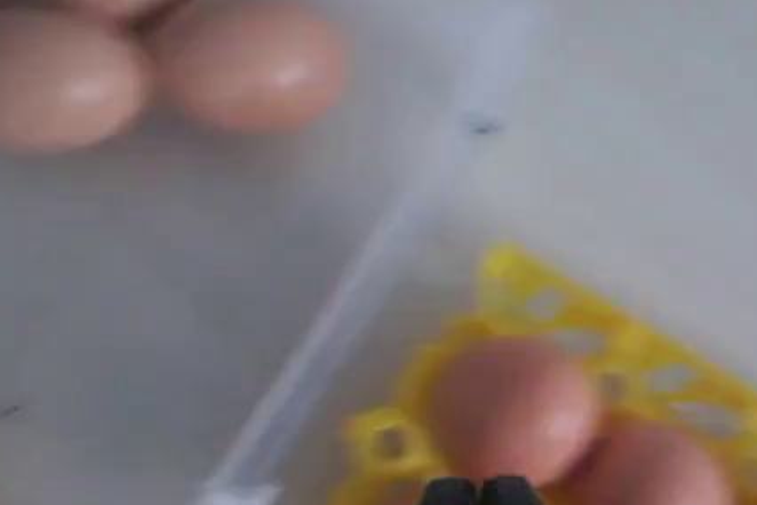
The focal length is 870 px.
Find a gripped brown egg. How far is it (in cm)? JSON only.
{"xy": [39, 80], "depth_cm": 23.7}
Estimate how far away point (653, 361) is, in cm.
27.3
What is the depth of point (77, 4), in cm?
25.2
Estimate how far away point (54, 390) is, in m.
0.268
